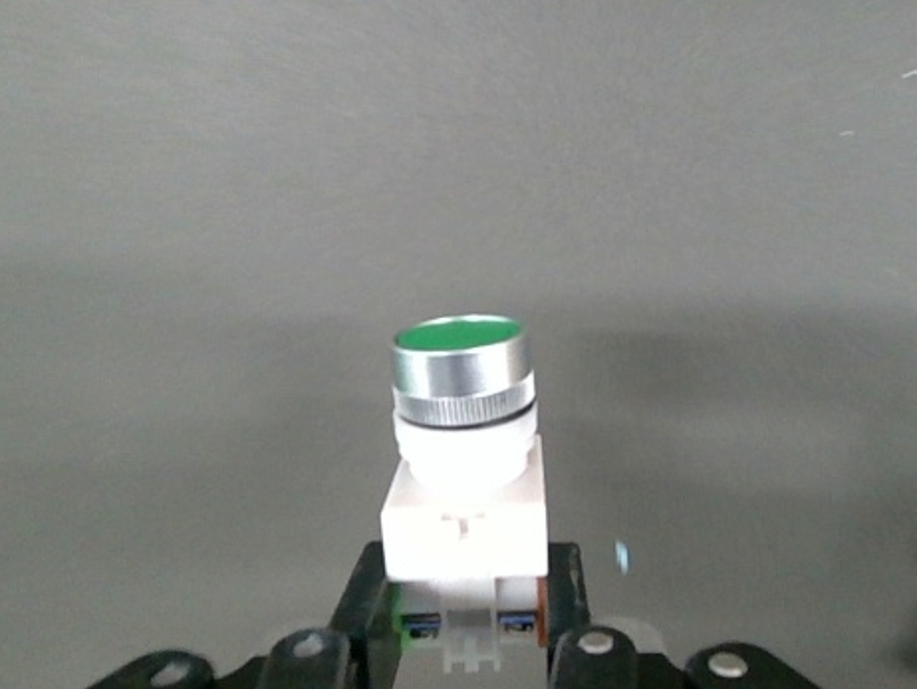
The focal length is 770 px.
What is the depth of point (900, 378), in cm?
24.8
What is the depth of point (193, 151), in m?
0.232
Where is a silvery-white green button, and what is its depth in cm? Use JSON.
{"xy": [461, 366], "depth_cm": 14.1}
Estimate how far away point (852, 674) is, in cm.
27.1
